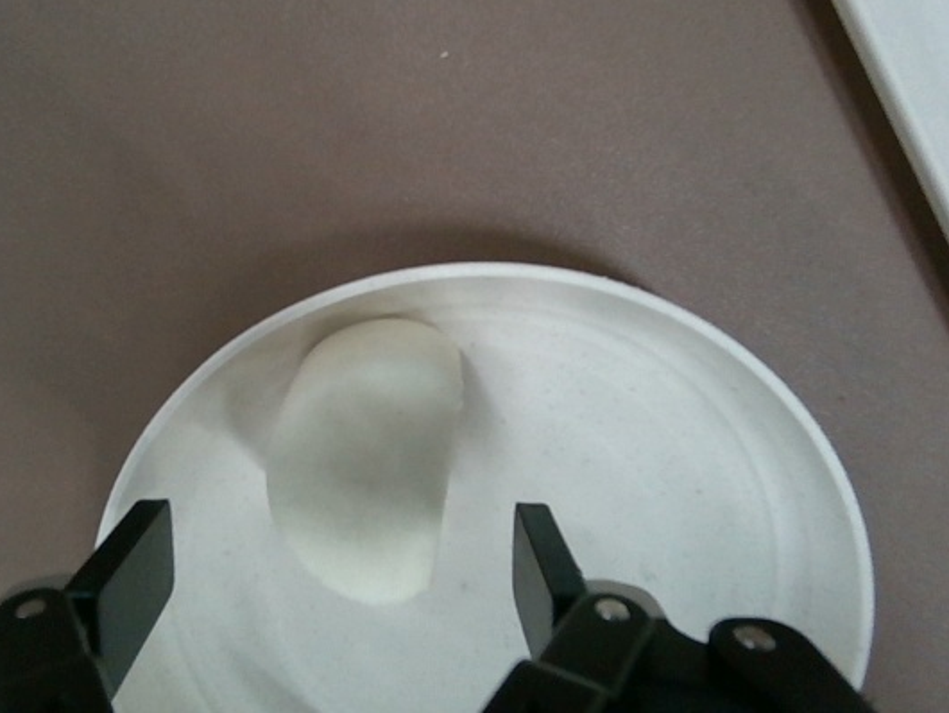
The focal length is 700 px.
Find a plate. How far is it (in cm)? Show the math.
Position in the image: (695, 488)
Edge pixels: (105, 514), (837, 460)
Size in pixels = √((837 - 105)² + (514 - 460)²) = 734 px
Real size ≈ 17.6 cm
Distance = focal length · real size / size in pixels = 700 · 17.6 / 734 = 16.8 cm
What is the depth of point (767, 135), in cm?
16.8
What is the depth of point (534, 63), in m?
0.166
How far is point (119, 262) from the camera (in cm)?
18.0
